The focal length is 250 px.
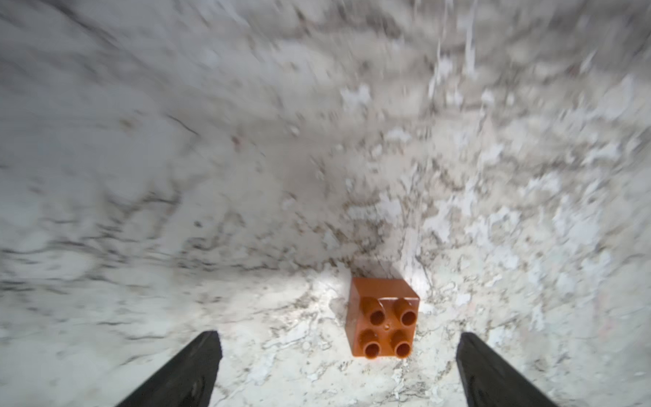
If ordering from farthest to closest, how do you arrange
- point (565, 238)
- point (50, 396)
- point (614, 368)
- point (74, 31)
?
1. point (614, 368)
2. point (565, 238)
3. point (50, 396)
4. point (74, 31)

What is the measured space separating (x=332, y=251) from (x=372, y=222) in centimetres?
2.7

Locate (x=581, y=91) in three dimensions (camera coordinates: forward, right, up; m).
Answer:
(0.138, 0.149, 0.061)

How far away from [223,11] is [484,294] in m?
0.202

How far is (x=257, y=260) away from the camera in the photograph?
130 mm

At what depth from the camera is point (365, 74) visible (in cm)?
12.1

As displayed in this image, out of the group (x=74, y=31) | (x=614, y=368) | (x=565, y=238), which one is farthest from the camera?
(x=614, y=368)

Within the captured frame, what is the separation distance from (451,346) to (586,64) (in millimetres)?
176

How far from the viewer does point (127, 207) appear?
11.7 cm

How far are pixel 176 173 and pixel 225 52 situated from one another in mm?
57

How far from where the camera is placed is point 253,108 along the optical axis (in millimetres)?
117

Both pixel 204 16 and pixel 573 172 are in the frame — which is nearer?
pixel 204 16

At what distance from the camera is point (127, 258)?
0.121 m

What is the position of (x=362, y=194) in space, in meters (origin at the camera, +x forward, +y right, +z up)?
(0.131, 0.020, 0.004)

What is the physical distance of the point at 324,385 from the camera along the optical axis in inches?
5.84

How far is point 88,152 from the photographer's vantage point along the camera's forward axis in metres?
0.112

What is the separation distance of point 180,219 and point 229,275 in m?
0.036

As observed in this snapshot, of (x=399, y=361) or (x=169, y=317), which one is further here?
(x=399, y=361)

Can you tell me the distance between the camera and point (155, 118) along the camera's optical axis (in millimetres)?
113

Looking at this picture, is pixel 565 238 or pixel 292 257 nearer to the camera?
pixel 292 257

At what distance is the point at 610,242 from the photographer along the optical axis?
0.523 ft

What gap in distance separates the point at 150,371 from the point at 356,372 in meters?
0.114

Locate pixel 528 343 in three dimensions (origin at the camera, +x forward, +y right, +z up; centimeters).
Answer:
(16.4, 14.0, -9.0)
